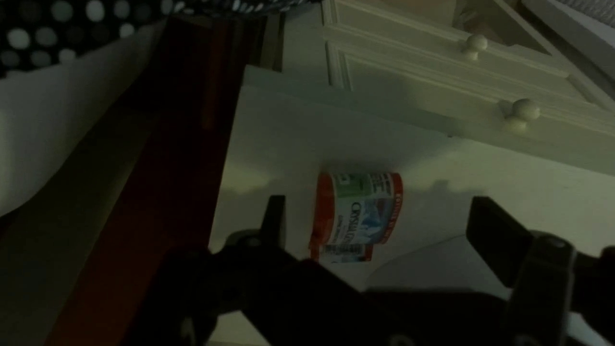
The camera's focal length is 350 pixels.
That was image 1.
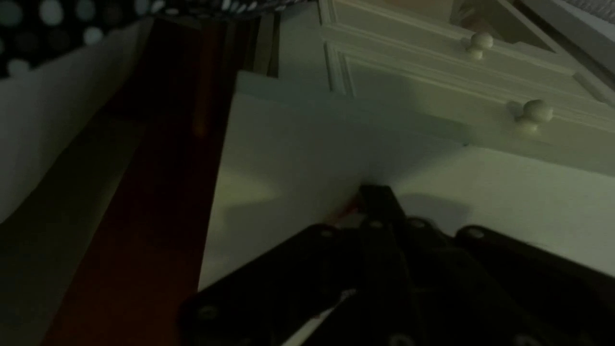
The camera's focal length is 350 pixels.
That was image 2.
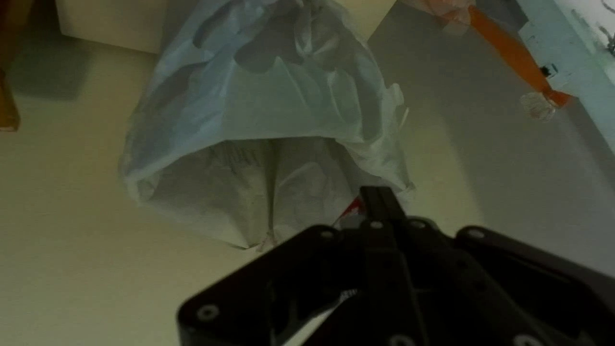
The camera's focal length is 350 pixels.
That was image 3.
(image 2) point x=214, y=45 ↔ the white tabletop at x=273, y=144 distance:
17.0cm
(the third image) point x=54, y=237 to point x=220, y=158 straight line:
19.8cm
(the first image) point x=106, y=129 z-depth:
31.5cm
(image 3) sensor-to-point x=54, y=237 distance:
38.7cm
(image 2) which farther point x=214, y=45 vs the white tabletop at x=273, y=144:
point x=214, y=45
